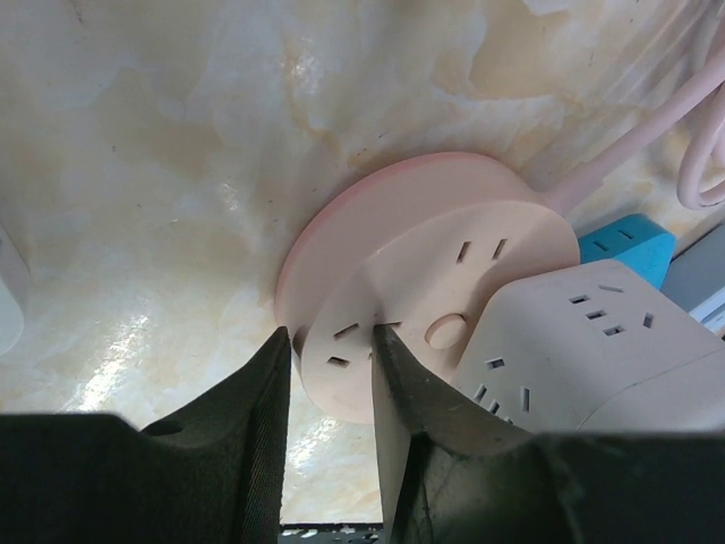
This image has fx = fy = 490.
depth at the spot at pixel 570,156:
18.1cm
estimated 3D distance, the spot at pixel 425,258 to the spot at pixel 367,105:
4.5cm
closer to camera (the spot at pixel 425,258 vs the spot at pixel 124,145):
the spot at pixel 124,145
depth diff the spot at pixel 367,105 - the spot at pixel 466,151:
-2.5cm
